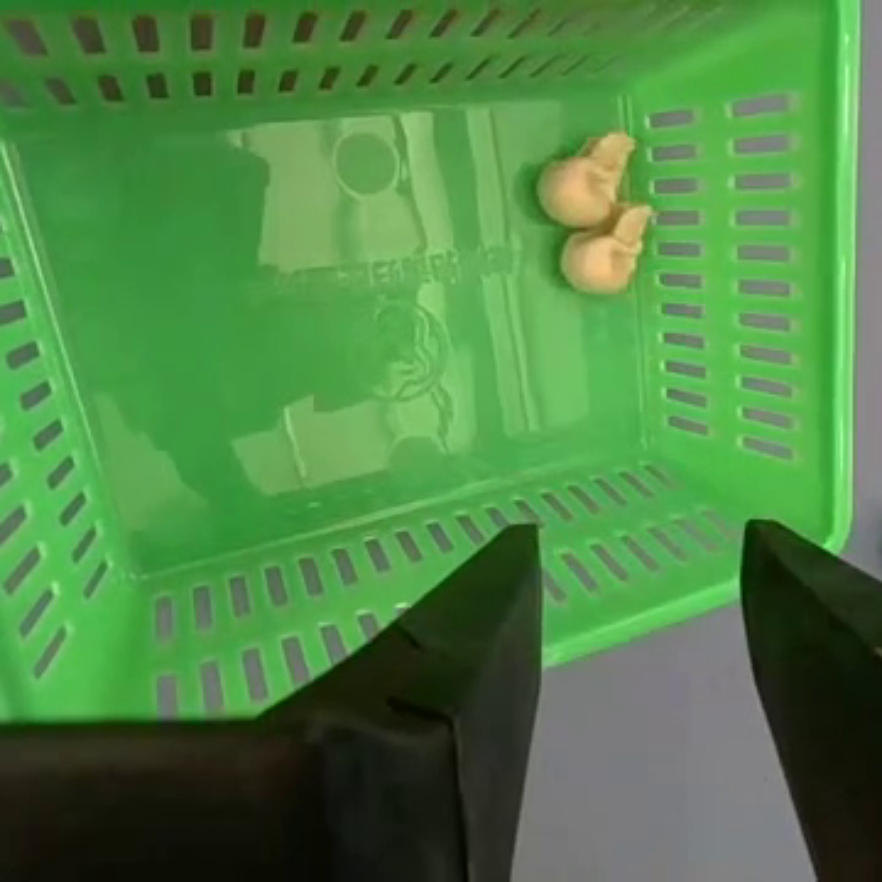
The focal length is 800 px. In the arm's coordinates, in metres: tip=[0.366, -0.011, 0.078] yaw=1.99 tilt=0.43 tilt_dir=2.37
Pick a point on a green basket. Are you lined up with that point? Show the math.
Green basket: at (376, 368)
Where the gripper would land: (469, 452)
Error right in the image: about -0.021 m
Error up in the image: about 0.020 m
Image right, in the arm's axes = (cos(yaw), sin(yaw)) = (cos(1.99), sin(1.99)) = (-0.407, 0.913)
Image up, in the arm's axes = (-sin(yaw), cos(yaw)) = (-0.913, -0.407)
Move = error right * image right + error up * image up = -0.021 * (-0.407, 0.913) + 0.020 * (-0.913, -0.407) = (-0.010, -0.027) m
Goal = tip + move = (0.366, -0.011) + (-0.010, -0.027) = (0.356, -0.038) m
Length of the move = sqrt((-0.010)^2 + (-0.027)^2) = 0.029 m
Lined up (within 0.02 m)? 0.029 >= 0.02, so no
